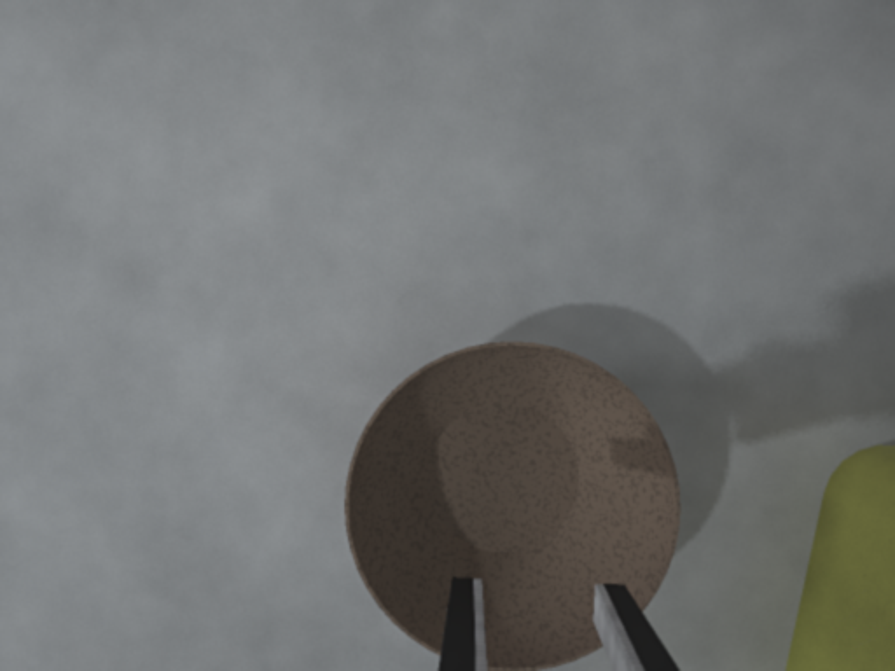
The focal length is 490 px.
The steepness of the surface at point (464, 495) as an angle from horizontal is 0 degrees.
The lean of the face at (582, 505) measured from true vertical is 53 degrees.
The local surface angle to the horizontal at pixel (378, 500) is 52 degrees.
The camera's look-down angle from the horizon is 88 degrees.
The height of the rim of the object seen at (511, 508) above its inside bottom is 3.2 centimeters.
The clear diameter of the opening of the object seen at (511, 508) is 11.1 centimeters.
